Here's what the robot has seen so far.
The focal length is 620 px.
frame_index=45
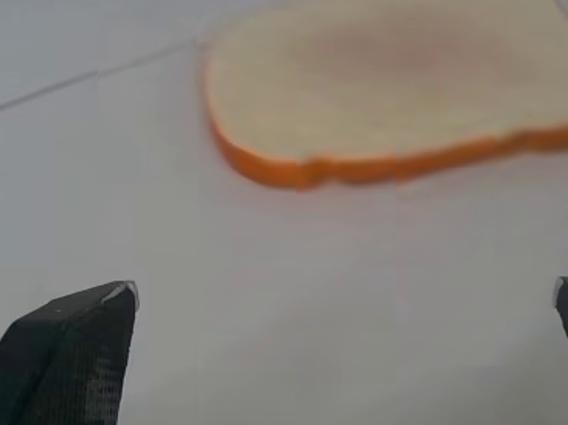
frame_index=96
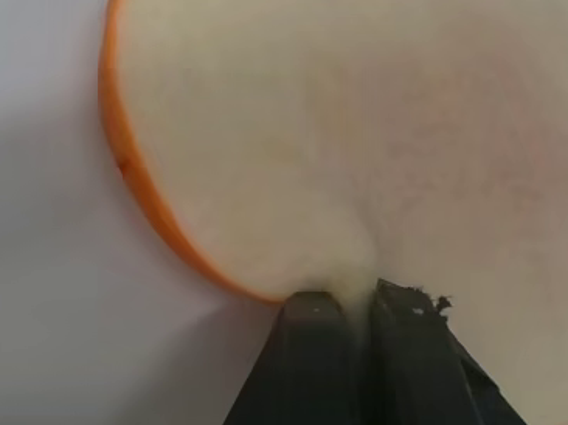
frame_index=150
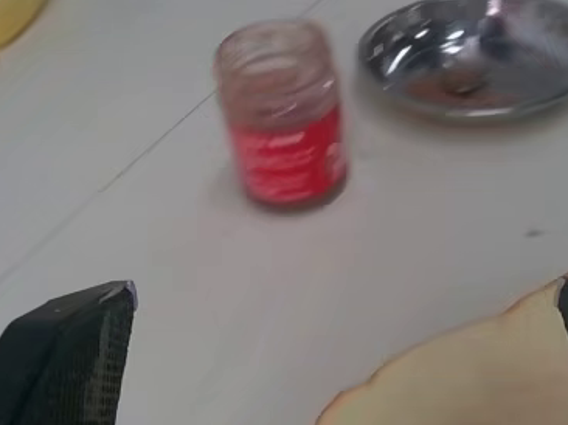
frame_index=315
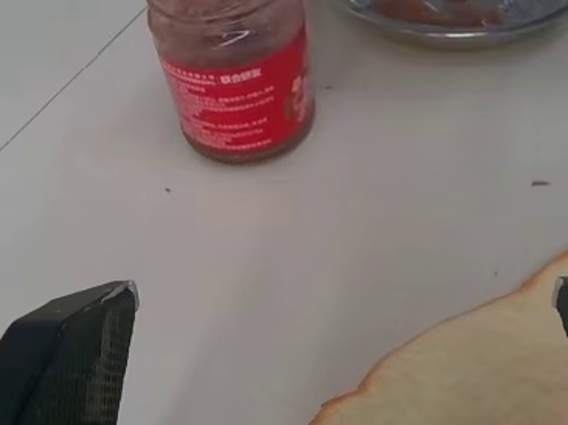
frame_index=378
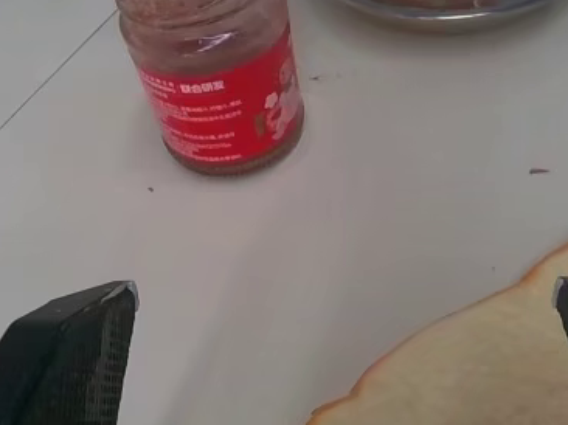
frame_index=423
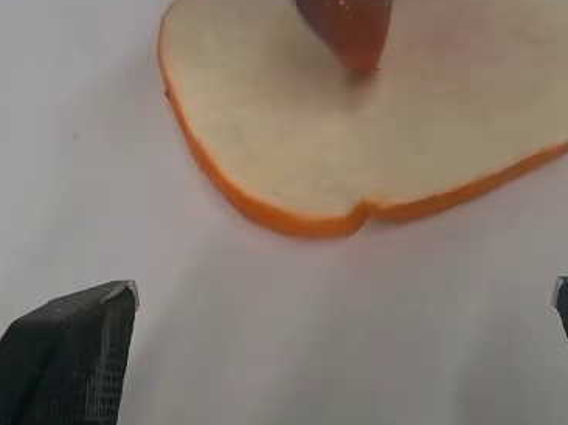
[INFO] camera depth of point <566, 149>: 162 mm
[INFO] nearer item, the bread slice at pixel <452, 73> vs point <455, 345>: point <455, 345>
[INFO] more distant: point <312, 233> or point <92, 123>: point <92, 123>
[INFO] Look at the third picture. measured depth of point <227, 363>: 252 mm
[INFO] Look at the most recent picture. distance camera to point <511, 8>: 185 mm
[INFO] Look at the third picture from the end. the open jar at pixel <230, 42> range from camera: 213 mm
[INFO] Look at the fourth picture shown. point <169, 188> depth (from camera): 259 mm
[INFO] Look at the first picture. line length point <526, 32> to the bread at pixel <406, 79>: 53 mm
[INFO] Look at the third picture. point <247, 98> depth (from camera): 269 mm
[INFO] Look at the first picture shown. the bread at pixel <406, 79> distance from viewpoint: 214 mm
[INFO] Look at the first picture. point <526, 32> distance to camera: 227 mm
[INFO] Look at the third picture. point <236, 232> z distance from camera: 314 mm
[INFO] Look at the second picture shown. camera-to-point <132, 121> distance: 94 mm
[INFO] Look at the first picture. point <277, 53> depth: 232 mm
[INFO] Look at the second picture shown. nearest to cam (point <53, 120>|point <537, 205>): point <53, 120>
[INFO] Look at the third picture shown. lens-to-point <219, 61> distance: 277 mm
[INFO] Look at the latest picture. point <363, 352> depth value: 142 mm
